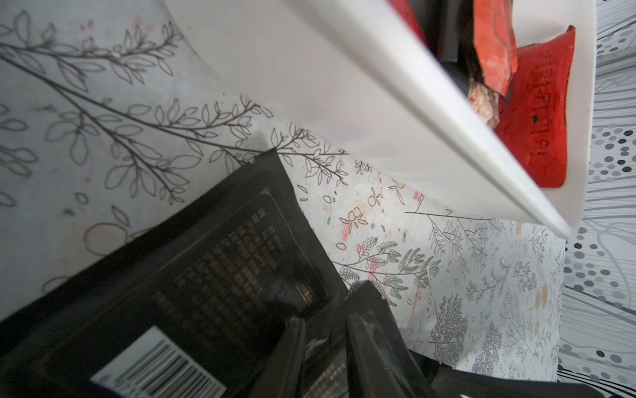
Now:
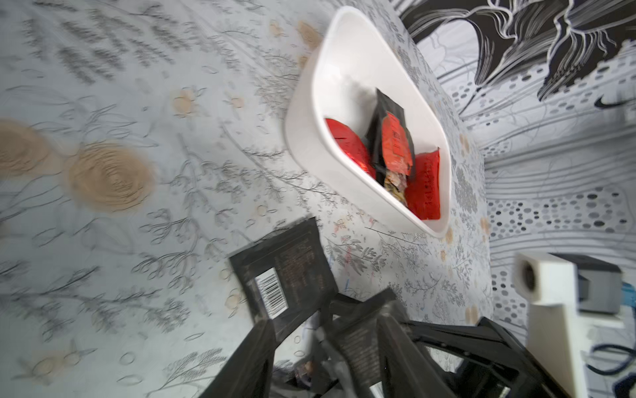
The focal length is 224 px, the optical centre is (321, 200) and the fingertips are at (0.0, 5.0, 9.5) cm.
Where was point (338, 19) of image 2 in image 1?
out of view
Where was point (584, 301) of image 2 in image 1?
out of view
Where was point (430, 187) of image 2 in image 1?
[545, 120]
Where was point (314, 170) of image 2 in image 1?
[280, 105]
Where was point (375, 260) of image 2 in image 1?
[423, 269]
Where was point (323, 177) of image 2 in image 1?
[311, 121]
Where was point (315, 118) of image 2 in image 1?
out of view
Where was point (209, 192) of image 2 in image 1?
out of view
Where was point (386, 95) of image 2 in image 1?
out of view
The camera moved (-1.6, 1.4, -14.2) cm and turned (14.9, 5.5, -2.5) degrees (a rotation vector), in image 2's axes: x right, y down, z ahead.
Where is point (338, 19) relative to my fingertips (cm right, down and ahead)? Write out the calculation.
Match in image 1: out of view, so can't triangulate
Depth by eye ~ 19.6 cm
Right of the camera ~ 1.5 cm
Down from the camera ~ -14.9 cm
Offset = (right, down, depth) - fingertips = (1.5, -14.9, 19.6) - (0.0, 5.0, 9.5) = (1.5, -19.9, 10.1) cm
Is that point where the fingertips would close? no
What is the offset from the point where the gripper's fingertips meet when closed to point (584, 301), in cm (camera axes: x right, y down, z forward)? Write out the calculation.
Match in image 1: out of view, so can't triangulate
Depth by eye ~ 14.4 cm
Right of the camera ~ 17.0 cm
Down from the camera ~ 6.1 cm
Offset = (right, down, depth) - fingertips = (17.0, 6.1, 14.4) - (0.0, 5.0, 9.5) = (17.0, 1.1, 4.9) cm
Is that point where the fingertips would close? no
